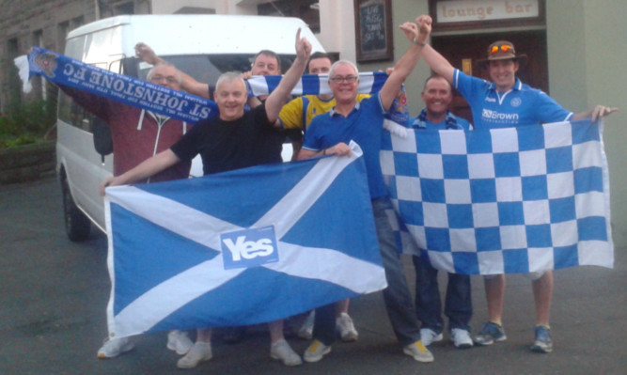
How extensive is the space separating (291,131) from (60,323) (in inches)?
105

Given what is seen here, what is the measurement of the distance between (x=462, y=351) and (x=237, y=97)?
228cm

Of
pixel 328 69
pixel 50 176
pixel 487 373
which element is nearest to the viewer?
pixel 487 373

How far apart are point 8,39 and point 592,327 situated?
862 inches

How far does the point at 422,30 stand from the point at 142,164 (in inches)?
78.5

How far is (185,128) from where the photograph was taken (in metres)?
5.70

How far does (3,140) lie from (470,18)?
12.1m

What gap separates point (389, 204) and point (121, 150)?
6.63ft

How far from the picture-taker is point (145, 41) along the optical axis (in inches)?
279

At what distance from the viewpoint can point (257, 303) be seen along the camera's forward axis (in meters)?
4.79

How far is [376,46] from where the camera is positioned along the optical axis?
32.1ft

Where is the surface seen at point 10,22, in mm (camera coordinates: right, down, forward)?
(-9114, -4982, 23219)

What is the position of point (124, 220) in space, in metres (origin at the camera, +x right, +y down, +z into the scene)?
(-1.19, 0.21, 4.84)

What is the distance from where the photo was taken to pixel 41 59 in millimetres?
5305

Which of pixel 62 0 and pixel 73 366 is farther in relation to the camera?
pixel 62 0

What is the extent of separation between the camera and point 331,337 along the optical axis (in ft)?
16.8

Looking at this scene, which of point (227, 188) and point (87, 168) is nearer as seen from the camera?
point (227, 188)

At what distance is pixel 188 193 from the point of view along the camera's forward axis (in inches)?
194

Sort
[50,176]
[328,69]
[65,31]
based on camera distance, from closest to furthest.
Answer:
[328,69], [50,176], [65,31]

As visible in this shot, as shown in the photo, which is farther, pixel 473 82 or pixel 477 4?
pixel 477 4

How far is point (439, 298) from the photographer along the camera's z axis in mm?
5398

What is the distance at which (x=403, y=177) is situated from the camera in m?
5.30

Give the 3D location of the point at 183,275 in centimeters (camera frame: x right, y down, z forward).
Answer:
(-80, 55, 477)
